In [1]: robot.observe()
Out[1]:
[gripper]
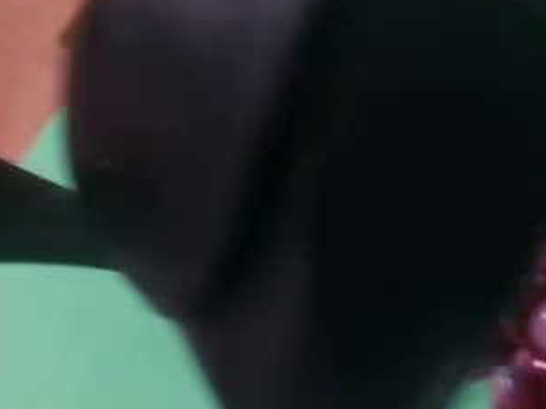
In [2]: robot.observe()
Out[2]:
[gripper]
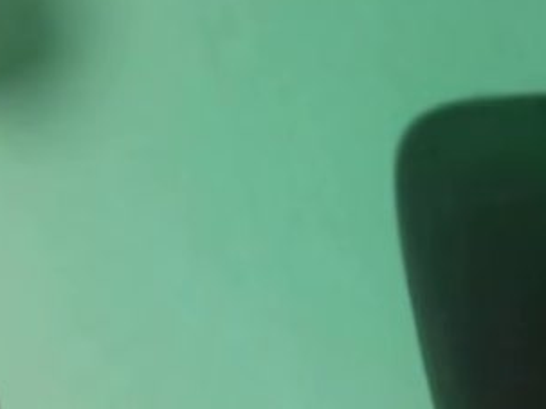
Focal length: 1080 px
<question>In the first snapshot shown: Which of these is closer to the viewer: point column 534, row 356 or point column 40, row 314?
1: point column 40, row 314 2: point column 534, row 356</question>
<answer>2</answer>
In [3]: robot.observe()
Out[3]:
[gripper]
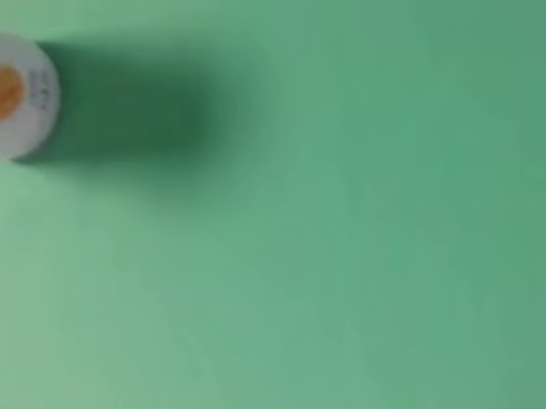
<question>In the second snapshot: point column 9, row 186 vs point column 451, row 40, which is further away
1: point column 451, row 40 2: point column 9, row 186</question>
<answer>2</answer>
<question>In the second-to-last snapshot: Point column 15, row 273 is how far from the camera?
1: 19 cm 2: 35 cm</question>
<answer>2</answer>
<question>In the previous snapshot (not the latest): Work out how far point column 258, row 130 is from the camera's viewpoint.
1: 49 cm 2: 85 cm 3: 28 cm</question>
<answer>3</answer>
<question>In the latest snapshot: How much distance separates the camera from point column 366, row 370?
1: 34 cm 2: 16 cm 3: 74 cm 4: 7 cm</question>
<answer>1</answer>
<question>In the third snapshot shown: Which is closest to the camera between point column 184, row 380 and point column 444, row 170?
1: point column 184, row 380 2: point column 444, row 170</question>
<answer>2</answer>
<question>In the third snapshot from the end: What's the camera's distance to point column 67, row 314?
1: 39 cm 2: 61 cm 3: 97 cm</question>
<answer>2</answer>
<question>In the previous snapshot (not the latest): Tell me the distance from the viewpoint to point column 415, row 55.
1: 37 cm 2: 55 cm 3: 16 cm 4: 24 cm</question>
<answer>4</answer>
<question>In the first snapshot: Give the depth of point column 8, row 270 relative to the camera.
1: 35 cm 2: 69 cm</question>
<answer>2</answer>
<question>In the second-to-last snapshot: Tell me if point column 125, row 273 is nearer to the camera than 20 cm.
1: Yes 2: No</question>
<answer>2</answer>
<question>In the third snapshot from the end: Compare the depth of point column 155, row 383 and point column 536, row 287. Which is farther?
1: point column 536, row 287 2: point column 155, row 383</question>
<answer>2</answer>
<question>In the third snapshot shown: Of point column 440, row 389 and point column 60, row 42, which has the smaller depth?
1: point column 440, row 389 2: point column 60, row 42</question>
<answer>1</answer>
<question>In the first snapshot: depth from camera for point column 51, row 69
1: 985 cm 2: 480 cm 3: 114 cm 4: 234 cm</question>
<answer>4</answer>
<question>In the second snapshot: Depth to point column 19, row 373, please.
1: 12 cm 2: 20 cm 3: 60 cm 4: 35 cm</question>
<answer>4</answer>
